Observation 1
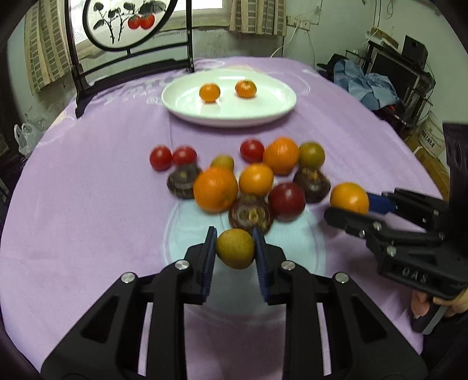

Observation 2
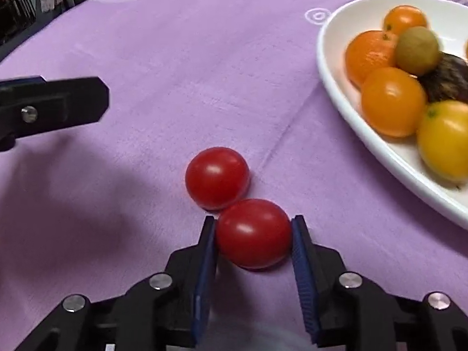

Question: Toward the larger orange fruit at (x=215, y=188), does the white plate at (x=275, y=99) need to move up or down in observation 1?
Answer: down

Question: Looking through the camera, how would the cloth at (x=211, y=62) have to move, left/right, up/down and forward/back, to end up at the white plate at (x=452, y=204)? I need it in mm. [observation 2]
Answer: right: 108, then down: 87, then back: 127

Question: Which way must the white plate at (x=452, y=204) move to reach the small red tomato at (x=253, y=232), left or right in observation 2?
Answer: left

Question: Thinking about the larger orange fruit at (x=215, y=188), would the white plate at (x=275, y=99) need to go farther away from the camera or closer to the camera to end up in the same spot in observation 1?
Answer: closer

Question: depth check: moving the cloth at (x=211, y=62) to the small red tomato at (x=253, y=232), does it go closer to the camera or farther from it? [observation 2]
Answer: closer

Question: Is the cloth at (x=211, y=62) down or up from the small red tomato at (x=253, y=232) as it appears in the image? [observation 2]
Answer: up

